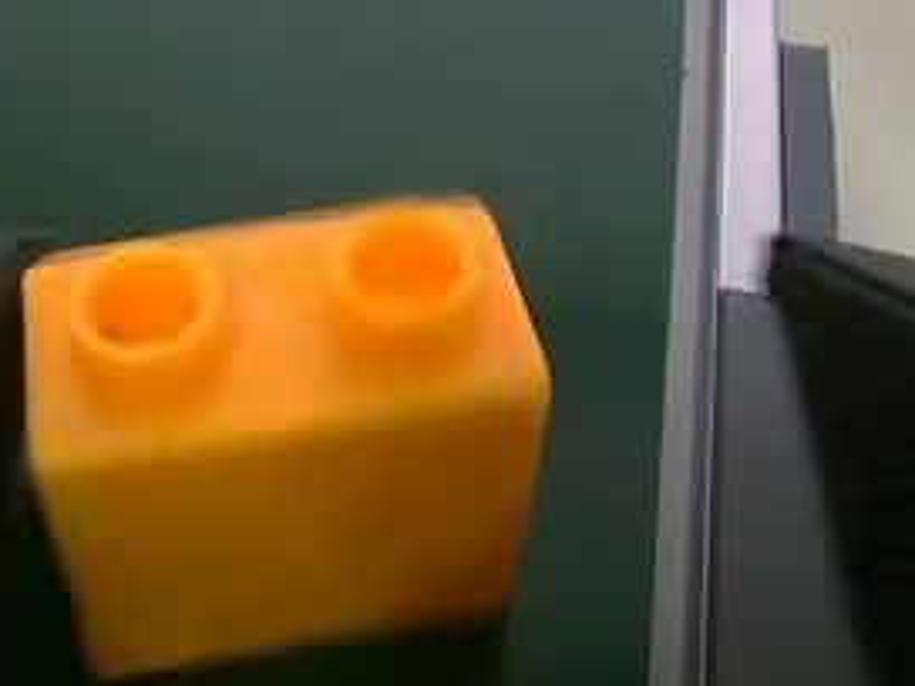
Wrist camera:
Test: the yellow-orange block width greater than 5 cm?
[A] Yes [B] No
[B]
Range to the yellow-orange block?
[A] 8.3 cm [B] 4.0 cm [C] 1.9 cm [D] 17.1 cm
[A]
